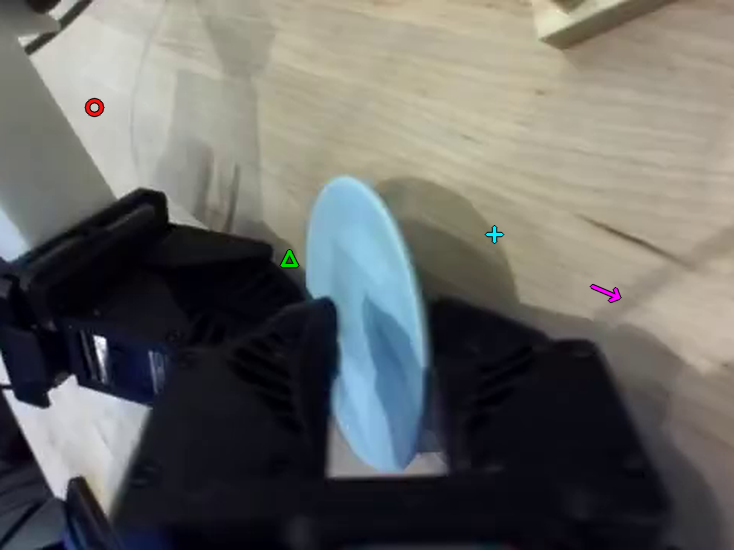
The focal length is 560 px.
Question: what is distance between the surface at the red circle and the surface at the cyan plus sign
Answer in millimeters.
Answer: approx 386 mm

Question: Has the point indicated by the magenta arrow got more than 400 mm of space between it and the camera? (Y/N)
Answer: N

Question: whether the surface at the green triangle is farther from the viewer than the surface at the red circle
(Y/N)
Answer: N

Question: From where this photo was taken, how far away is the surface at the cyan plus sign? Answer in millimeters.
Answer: The depth is 204 mm.

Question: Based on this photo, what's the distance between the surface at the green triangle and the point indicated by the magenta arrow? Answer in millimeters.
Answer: It's about 165 mm.

